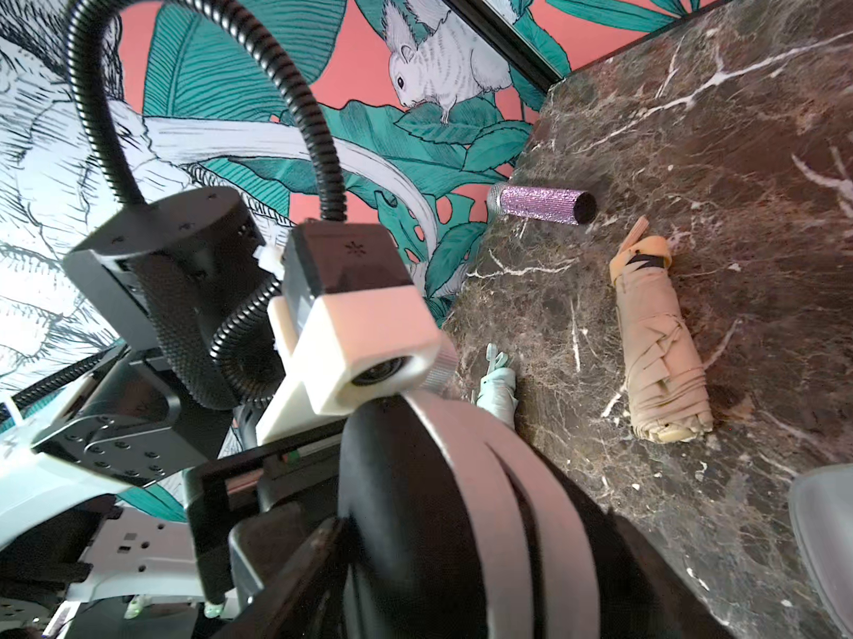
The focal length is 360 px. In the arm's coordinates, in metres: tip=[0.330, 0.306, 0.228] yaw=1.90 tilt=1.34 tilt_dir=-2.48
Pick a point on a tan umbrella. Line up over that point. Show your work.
Tan umbrella: pixel (660, 343)
Where the gripper would land: (798, 600)
Gap right in the image ≈ -0.001 m
Gap up in the image ≈ 0.142 m
Image right, in the arm's axes = (cos(yaw), sin(yaw)) = (cos(1.90), sin(1.90)) = (-0.323, 0.946)
Image up, in the arm's axes = (-sin(yaw), cos(yaw)) = (-0.946, -0.323)
Move = gap right * image right + gap up * image up = -0.001 * (-0.323, 0.946) + 0.142 * (-0.946, -0.323) = (-0.134, -0.047) m
Goal = tip + move = (0.330, 0.306) + (-0.134, -0.047) = (0.196, 0.259) m
Length of the move = sqrt((-0.134)^2 + (-0.047)^2) = 0.142 m
Lined up already (within 0.02 m)? 0.142 >= 0.02, so no
